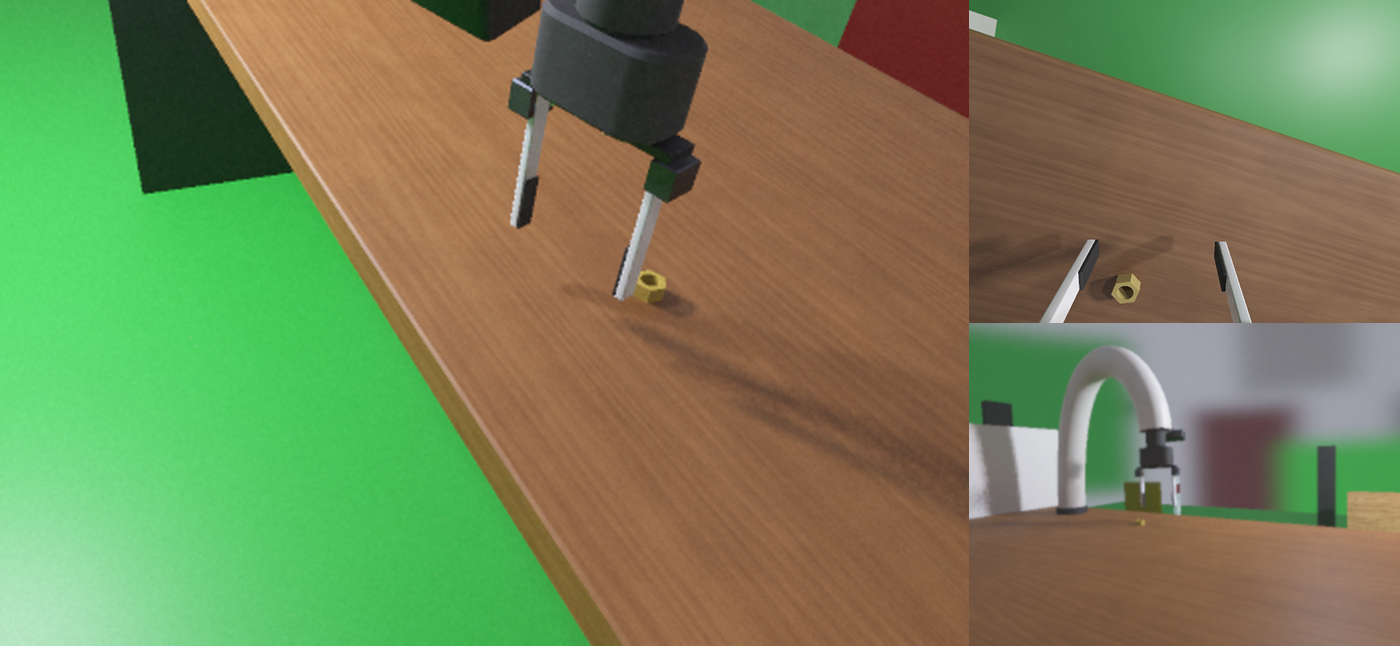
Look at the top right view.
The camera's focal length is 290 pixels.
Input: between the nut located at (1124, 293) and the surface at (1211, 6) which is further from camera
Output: The surface at (1211, 6).
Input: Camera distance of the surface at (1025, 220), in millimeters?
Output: Around 214 mm.
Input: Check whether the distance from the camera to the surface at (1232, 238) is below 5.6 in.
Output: No.
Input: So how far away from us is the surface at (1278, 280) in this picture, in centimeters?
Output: Around 24.0 cm.
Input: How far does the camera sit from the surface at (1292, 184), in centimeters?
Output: Around 21.7 cm.
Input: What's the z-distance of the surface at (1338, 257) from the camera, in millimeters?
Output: Around 237 mm.
